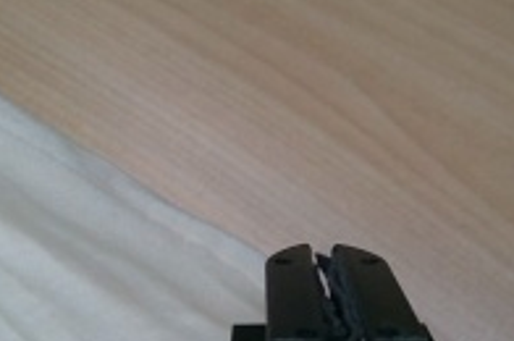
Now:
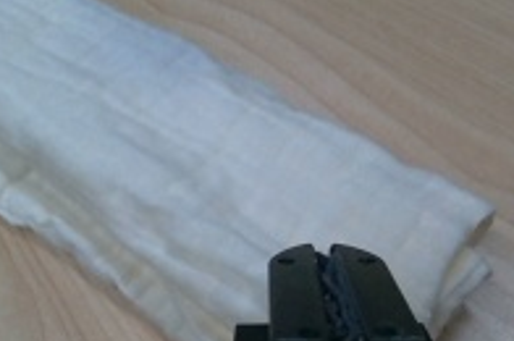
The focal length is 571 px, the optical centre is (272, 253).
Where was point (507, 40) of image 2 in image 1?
[209, 190]
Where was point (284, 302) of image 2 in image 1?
on the gripper
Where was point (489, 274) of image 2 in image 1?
out of view
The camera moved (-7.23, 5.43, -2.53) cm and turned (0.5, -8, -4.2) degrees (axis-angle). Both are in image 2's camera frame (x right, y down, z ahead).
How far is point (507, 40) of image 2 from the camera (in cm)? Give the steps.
Match in image 1: (209, 190)
Lens distortion: small
Without the rotation = (209, 190) rotated by (-0.5, 8, 4.2) degrees = (294, 194)
Disparity in x = 294 - 507 = -213 px
Pixels from centre = 294 - 272 = 22 px
Depth = (focal length * move right - pixels from centre * move ahead) / disparity = (571 * (-7.23) - 22 * (-2.53)) / (-213) = (-4128.33 - (-55.66)) / (-213) = -4072.67 / (-213) = 19.1 cm
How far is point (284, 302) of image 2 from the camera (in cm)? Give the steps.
Match in image 1: it moves with the camera, so can't triangulate
Depth by eye: about 8.5 cm
